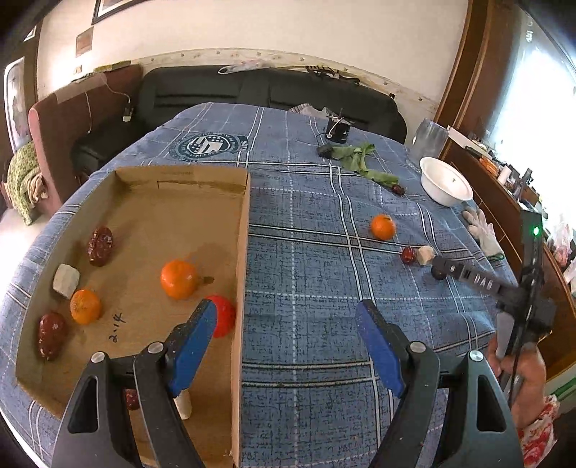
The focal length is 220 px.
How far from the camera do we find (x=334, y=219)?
0.295m

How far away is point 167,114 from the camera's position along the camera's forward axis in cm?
114.0

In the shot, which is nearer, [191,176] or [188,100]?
[191,176]

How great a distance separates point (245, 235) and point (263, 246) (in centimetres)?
4.6

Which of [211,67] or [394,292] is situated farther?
[211,67]

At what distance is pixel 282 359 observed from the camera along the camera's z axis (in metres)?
0.163

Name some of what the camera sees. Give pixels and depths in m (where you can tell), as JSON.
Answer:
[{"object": "blue plaid tablecloth", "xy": [316, 252], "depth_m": 0.250}, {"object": "cardboard box", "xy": [143, 224], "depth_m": 0.223}, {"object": "white glove", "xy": [482, 230]}, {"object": "white bowl", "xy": [445, 185]}, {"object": "dark sofa", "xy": [252, 89], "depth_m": 1.092}, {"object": "greens", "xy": [360, 161], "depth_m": 0.434}]

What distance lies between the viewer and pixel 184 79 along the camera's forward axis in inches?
41.10

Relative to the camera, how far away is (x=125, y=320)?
0.147 metres

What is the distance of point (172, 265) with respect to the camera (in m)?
0.169

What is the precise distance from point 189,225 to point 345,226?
19.8 cm

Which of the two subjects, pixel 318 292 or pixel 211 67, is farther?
pixel 211 67

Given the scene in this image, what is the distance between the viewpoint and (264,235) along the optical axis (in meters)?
0.253

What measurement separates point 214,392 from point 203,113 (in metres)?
0.621

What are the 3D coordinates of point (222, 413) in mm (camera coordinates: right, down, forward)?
(-47, 124, 120)

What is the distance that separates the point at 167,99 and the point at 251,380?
1620 mm

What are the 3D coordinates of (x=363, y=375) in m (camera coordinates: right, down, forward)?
(0.067, 0.117, 0.161)

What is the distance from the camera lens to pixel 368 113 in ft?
3.771
